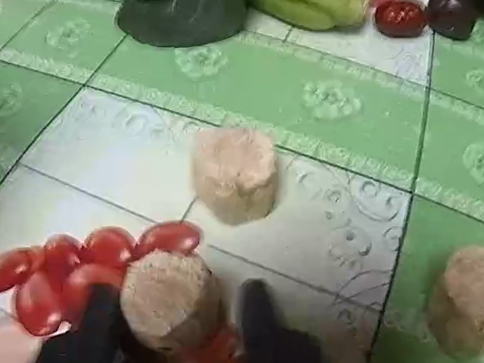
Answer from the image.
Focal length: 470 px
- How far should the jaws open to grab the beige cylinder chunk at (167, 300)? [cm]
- 2.8 centimetres.
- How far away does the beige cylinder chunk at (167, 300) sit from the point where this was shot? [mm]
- 112 millimetres.
